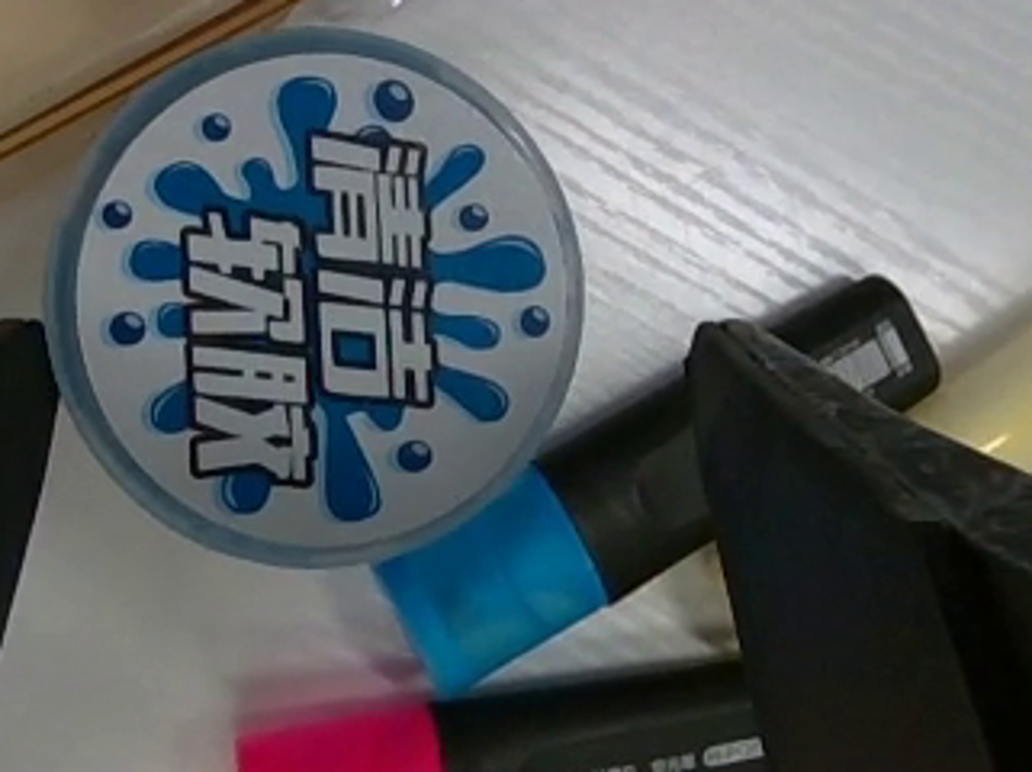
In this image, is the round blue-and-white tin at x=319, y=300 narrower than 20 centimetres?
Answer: Yes
